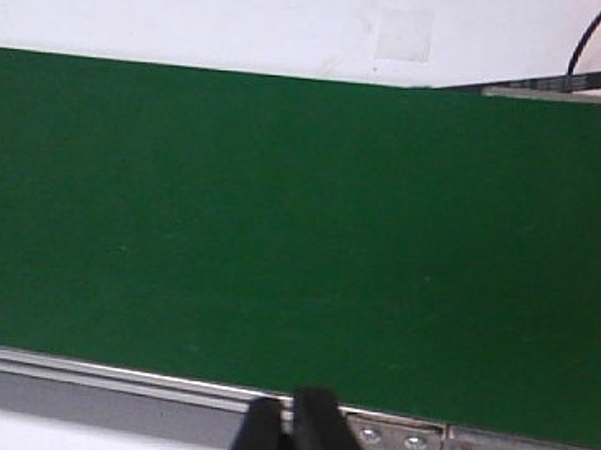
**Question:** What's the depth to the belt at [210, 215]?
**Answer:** ~32.0 cm

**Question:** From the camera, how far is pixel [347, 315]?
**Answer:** ~29.0 cm

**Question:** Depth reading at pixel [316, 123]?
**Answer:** ~34.1 cm

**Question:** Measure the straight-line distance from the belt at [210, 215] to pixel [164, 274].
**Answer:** ~3.1 cm

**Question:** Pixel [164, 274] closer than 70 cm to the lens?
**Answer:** yep

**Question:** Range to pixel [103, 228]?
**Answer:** ~32.0 cm

